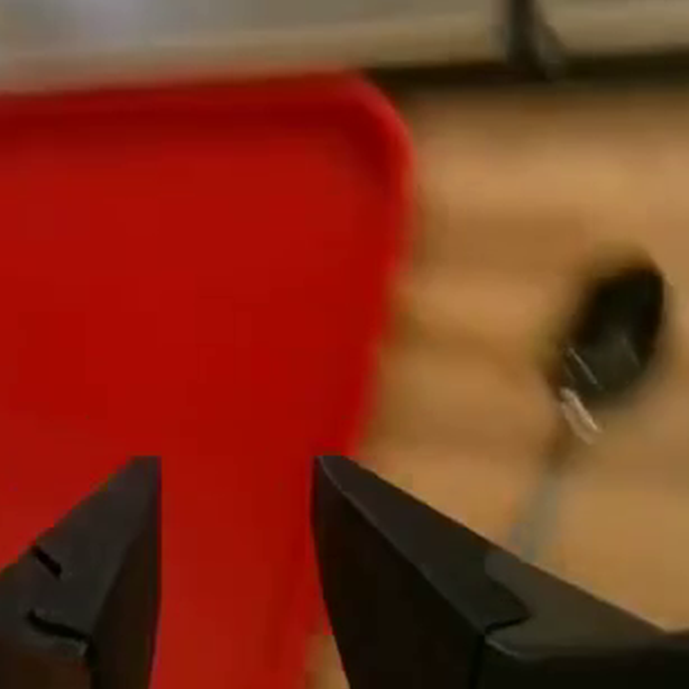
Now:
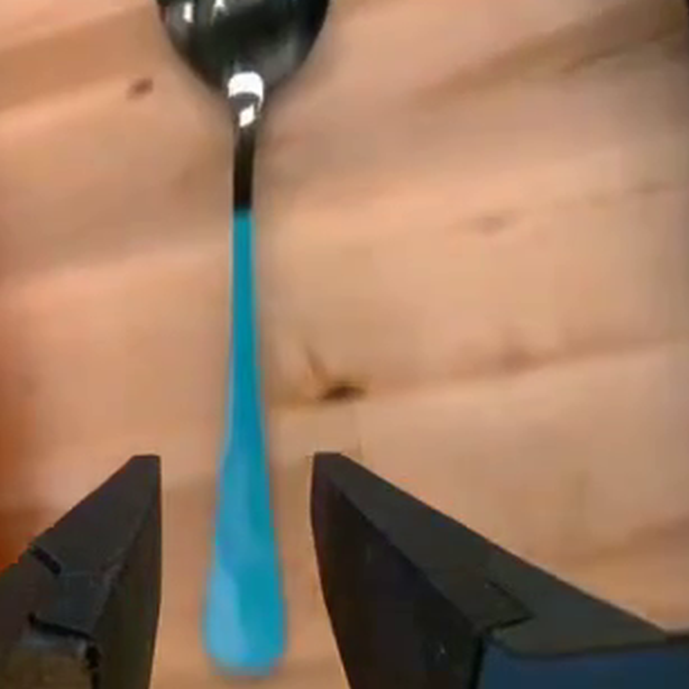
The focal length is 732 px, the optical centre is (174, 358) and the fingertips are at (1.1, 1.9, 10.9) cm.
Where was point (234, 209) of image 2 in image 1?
[547, 471]
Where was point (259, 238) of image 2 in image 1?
[557, 496]
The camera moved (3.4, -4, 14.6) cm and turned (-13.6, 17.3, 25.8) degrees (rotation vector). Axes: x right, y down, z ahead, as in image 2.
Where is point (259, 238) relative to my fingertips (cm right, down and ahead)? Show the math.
Same point in image 1: (557, 496)
Lens distortion: small
Without the rotation = (557, 496) rotated by (13.6, -17.3, -25.8) degrees = (297, 203)
Shift in x = 297 − 259 = 38 px
Pixels from centre = 297 − 174 = 123 px
Depth = (focal length × move right − pixels from centre × move ahead) / shift = (732 × 3.4 − 123 × 14.6) / 38 = (2488.8 − 1795.8) / 38 = 693 / 38 = 18.2 cm
Right of the camera = (x − centre x) × depth / focal length = (259 − 174) × 18.2 / 732 = 2.1 cm
Down from the camera = (y − centre y) × depth / focal length = (238 − 358) × 18.2 / 732 = -3.0 cm
Offset = (right, down, depth) − fingertips = (2.1, -3.0, 18.2) − (1.1, 1.9, 10.9) = (1.0, -4.9, 7.3) cm
If I closed now, would that point be between the fingertips? no
